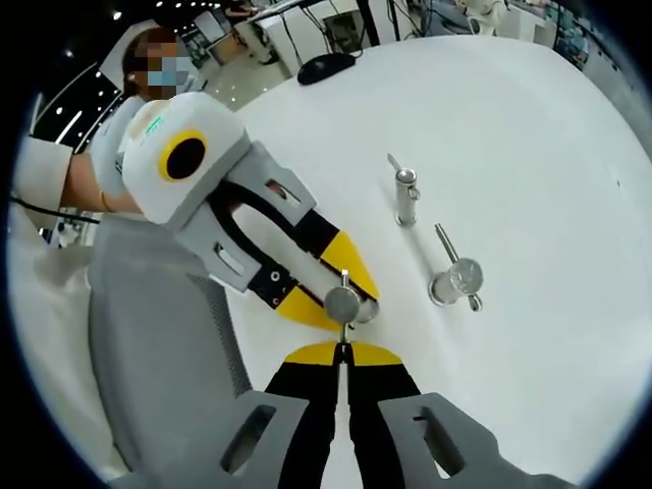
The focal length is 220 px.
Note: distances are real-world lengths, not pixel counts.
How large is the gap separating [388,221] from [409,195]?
0.055 metres

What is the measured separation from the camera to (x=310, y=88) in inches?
11.39

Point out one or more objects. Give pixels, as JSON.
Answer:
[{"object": "thin cotter pin", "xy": [343, 332]}]

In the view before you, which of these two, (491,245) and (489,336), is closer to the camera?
(489,336)

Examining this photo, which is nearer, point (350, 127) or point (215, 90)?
point (350, 127)

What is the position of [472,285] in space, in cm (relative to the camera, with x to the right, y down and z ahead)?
(6.8, 1.9, 9.2)

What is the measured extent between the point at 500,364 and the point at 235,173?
24.2 centimetres

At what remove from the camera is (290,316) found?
12.4 centimetres

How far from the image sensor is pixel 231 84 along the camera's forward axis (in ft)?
7.580

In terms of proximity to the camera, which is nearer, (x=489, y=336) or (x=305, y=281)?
(x=489, y=336)

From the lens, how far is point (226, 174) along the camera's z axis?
0.373 feet

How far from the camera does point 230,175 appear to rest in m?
0.115

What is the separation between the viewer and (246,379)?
21.5 cm

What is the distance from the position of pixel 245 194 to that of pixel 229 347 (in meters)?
0.197

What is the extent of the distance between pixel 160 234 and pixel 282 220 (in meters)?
0.179

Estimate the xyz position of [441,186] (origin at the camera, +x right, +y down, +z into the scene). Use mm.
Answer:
(97, -56, 178)

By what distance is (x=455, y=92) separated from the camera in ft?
0.678

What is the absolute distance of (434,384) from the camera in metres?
0.132
